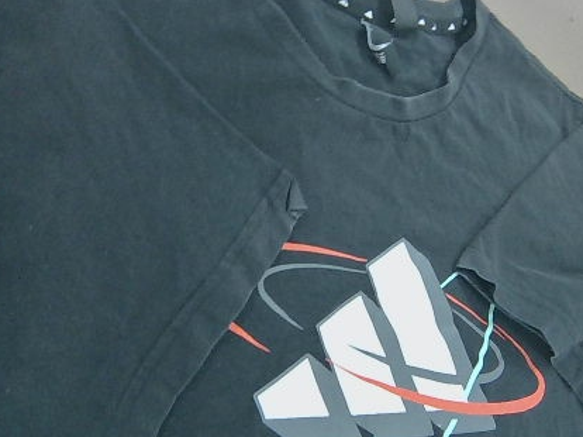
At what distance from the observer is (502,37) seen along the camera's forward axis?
48.9 cm

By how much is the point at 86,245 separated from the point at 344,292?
142 mm

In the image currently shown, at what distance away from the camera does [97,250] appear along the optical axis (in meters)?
0.289

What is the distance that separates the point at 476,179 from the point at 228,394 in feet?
0.766

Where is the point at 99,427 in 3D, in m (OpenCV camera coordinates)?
(-0.078, 0.085, 0.269)

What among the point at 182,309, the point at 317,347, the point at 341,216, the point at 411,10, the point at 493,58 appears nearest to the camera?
the point at 182,309

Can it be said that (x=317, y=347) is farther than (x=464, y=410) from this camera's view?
No

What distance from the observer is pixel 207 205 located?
0.326 metres

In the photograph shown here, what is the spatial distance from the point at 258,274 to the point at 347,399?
8.3cm

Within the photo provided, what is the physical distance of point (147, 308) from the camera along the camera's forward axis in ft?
0.968

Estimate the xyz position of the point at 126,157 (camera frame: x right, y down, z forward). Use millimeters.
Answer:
(-77, -28, 308)

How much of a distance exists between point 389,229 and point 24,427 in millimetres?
222

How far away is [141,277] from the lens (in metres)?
0.297

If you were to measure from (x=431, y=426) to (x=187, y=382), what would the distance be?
152mm

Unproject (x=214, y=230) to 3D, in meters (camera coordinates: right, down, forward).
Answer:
(-0.038, 0.006, 0.324)

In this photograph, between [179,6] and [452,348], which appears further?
[452,348]

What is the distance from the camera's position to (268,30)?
37.1 centimetres

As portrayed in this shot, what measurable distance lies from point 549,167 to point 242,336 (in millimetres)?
294

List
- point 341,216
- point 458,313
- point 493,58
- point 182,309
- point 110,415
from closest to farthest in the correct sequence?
point 110,415 < point 182,309 < point 341,216 < point 458,313 < point 493,58

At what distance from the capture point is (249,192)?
34.1 cm

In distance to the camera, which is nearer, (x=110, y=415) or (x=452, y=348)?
(x=110, y=415)

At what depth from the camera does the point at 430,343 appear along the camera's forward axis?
1.265 ft

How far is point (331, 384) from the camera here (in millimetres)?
342
